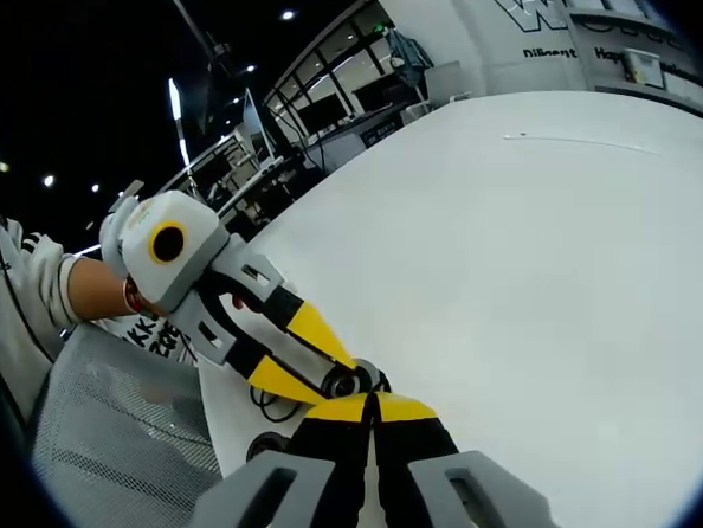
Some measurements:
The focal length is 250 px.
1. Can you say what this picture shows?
Two grippers with yellow and black fingertips meet over a dark object at the edge of a white table, with a person's arm on the left and an office-like room behind.
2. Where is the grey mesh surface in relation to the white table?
The grey mesh surface is next to the table, on its left side.
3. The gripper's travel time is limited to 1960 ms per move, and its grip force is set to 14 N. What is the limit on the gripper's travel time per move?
The travel time is limited to 1960 ms per move.
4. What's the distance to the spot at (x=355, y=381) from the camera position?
The spot at (x=355, y=381) appears at a camera distance of 0.128 m.
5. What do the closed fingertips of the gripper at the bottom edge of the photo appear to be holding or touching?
Part of a dark, cable-like item
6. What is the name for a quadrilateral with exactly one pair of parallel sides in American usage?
A trapezoid
